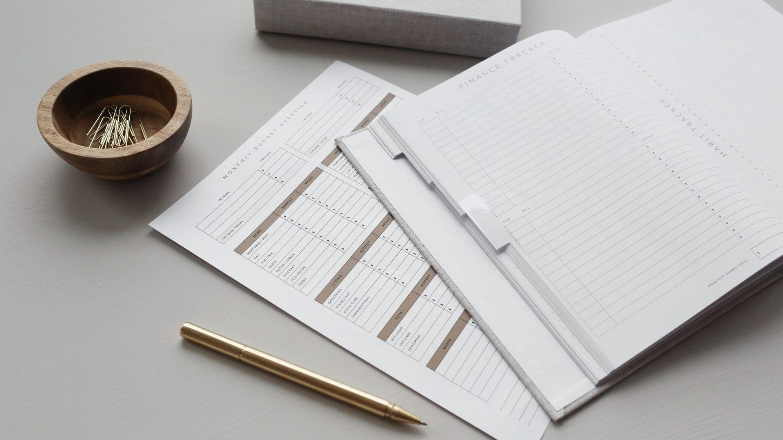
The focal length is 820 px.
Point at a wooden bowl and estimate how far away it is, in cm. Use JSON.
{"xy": [116, 90], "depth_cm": 49.5}
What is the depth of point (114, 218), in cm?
47.5
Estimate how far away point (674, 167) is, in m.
0.474
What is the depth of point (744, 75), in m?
0.533
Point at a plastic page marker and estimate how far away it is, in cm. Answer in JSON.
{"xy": [485, 221], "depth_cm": 46.7}
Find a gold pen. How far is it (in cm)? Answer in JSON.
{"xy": [297, 374], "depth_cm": 42.0}
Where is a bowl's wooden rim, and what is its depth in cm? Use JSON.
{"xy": [118, 150], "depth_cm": 44.8}
